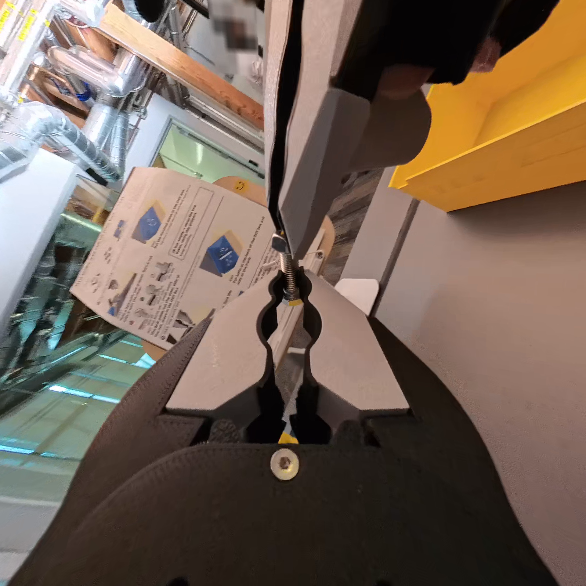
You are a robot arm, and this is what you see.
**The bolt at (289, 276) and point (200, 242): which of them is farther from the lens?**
I think point (200, 242).

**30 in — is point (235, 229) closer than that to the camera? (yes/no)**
Yes

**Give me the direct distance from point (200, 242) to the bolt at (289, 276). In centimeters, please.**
Around 32.7 cm, point to point.

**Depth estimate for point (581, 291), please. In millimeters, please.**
I'd estimate 207 mm.

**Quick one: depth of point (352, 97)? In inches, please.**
Estimated at 2.8 in.

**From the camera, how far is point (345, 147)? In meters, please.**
It's 0.081 m away.

